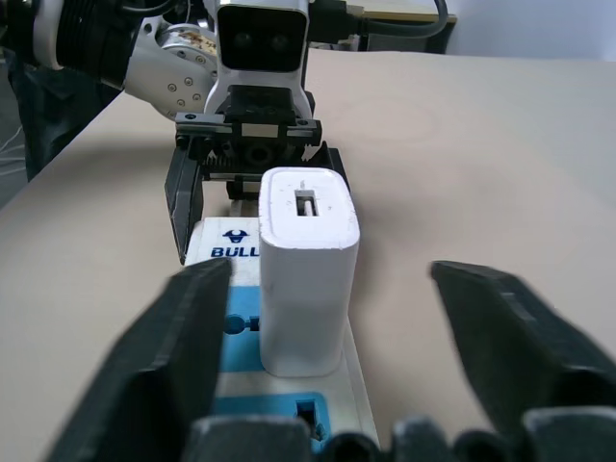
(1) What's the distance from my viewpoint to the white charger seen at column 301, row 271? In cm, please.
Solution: 9.5cm
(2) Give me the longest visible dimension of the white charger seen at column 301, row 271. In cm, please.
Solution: 6.4cm
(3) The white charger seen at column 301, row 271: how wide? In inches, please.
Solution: 1.0in
